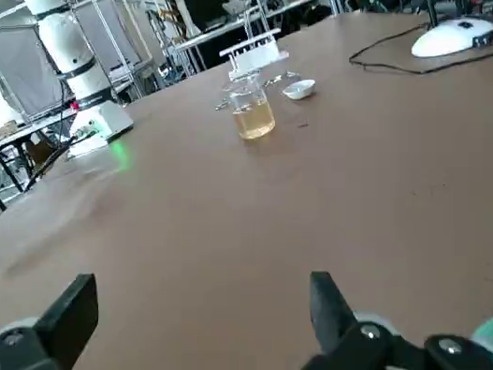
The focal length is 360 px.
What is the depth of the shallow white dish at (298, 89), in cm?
70.8
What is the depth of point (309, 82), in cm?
75.8
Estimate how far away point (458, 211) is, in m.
0.30
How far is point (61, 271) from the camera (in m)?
0.49
